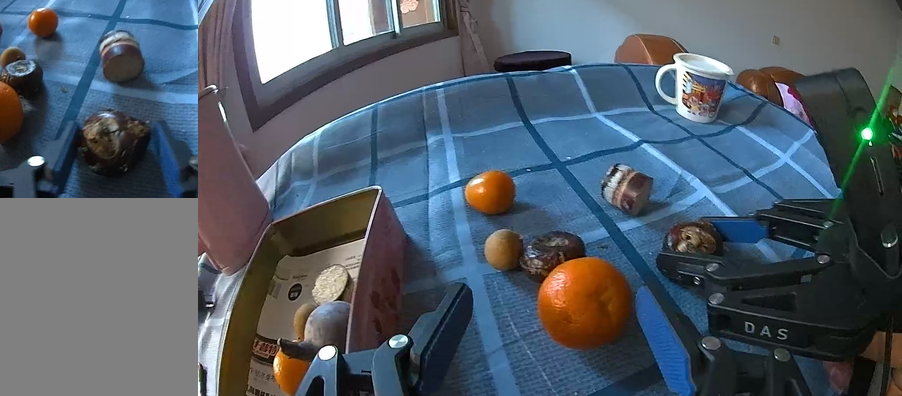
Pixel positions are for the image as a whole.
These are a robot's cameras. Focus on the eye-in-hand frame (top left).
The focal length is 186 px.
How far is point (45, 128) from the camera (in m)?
0.129
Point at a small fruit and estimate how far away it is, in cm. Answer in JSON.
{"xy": [12, 55], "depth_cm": 15.5}
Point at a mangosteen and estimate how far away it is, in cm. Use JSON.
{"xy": [22, 77], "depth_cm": 13.4}
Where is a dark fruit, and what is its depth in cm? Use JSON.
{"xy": [115, 145], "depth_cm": 9.4}
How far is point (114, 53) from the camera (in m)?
0.138
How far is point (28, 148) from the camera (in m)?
0.118
